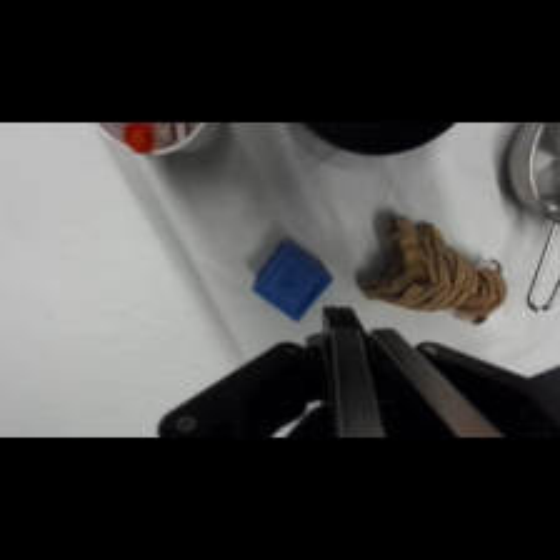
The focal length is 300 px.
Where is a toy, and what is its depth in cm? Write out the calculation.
Position in the image: (431, 273)
Edge pixels: (429, 311), (449, 246)
Size in pixels = √((449 − 429)² + (311 − 246)²) = 68 px
Real size ≈ 6.1 cm
Depth = focal length × real size ÷ size in pixels = 300 × 6.1 ÷ 68 = 26.9 cm
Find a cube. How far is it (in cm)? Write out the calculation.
Position in the image: (293, 278)
Edge pixels: (266, 261), (316, 298)
Size in pixels = √((316 − 266)² + (298 − 261)²) = 62 px
Real size ≈ 5.9 cm
Depth = focal length × real size ÷ size in pixels = 300 × 5.9 ÷ 62 = 28.5 cm
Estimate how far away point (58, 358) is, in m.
0.354
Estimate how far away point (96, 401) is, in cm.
37.0
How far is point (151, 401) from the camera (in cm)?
37.1
